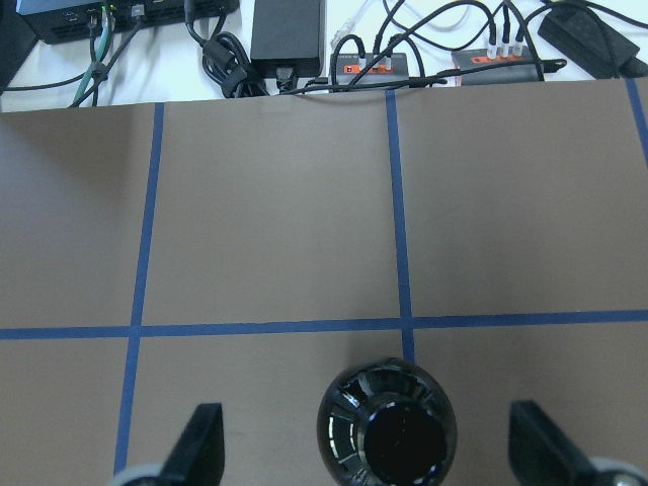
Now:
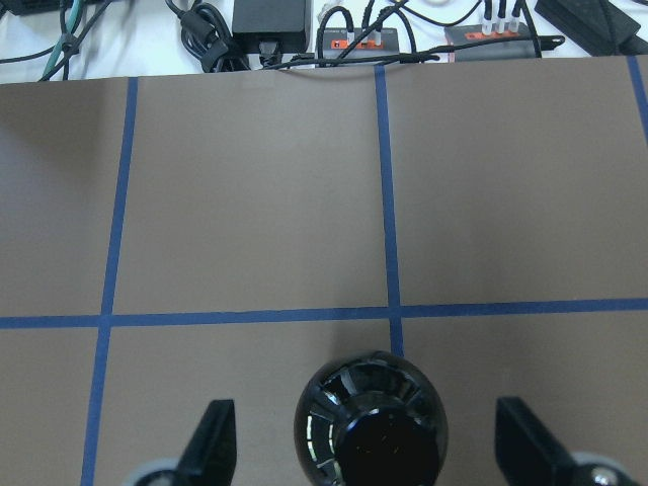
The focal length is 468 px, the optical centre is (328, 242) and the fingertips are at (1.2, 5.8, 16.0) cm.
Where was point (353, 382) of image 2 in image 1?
[370, 385]
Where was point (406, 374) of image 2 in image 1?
[419, 378]
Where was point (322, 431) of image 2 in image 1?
[343, 430]
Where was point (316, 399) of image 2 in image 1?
[336, 402]
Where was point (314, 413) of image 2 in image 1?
[335, 414]
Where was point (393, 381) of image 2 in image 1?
[407, 384]
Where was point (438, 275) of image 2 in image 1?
[448, 288]
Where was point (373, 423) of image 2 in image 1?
[391, 415]
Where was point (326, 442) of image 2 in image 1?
[347, 440]
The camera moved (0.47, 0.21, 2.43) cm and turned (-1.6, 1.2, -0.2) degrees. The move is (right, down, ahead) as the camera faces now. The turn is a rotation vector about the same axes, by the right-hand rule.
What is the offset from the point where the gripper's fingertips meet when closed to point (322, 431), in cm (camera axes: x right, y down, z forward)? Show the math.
In image 1: (343, 430)
Lens distortion: small
Corrected for the turn = (343, 430) rotated by (1.6, -1.2, 0.2) degrees = (332, 415)
Shift in y = 415 - 431 = -16 px
Pixels from centre = 415 - 242 = 173 px
Depth = (focal length × move down - pixels from centre × move ahead) / shift = (468 × 0.21 - 173 × 2.43) / (-16) = (98.28 - 420.39) / (-16) = -322.11 / (-16) = 20.1 cm
Right of the camera = (x - centre x) × depth / focal length = (322 - 328) × 20.1 / 468 = -0.3 cm
Down from the camera = (y - centre y) × depth / focal length = (431 - 242) × 20.1 / 468 = 8.1 cm
From the fingertips = (right, down, depth) - fingertips = (-0.3, 8.1, 20.1) - (1.2, 5.8, 16.0) = (-1.5, 2.3, 4.1) cm
Would the fingertips close on that exact spot? no
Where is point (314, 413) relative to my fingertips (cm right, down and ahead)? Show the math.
In image 1: (335, 414)
Lens distortion: small, but the point shifts too little to triangulate reliably
Depth ≈ 20.5 cm
Right of the camera = (x - centre x) × depth / focal length = (314 - 328) × 20.5 / 468 = -0.6 cm
Down from the camera = (y - centre y) × depth / focal length = (413 - 242) × 20.5 / 468 = 7.5 cm
From the fingertips = (right, down, depth) - fingertips = (-0.6, 7.5, 20.5) - (1.2, 5.8, 16.0) = (-1.8, 1.7, 4.5) cm
Would the fingertips close on that exact spot? no
